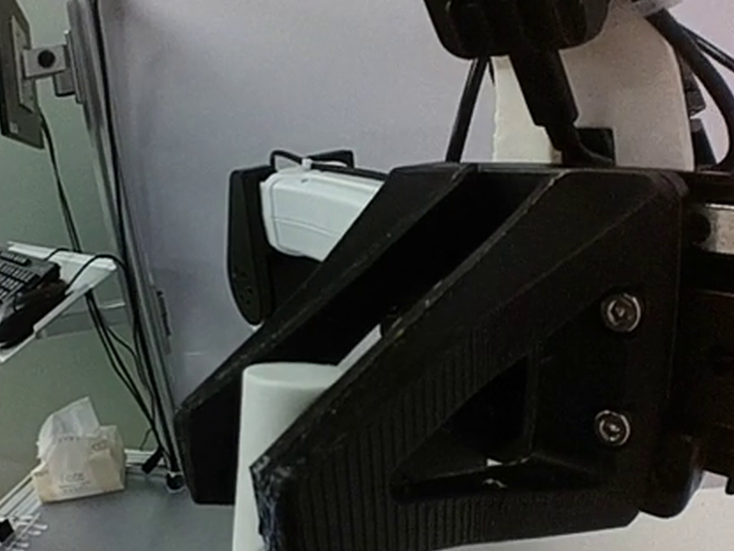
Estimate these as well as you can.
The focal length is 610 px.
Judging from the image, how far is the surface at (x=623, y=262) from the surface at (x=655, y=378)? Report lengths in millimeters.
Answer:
approx 23 mm
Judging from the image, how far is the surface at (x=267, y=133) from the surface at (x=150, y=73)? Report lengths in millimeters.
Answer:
approx 171 mm
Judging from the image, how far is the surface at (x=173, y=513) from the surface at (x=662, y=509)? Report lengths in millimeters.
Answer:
approx 798 mm
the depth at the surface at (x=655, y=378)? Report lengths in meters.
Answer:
Close to 0.095 m.
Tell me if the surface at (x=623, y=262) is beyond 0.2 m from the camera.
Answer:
No.
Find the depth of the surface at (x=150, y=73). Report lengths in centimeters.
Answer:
Close to 69.6 cm.
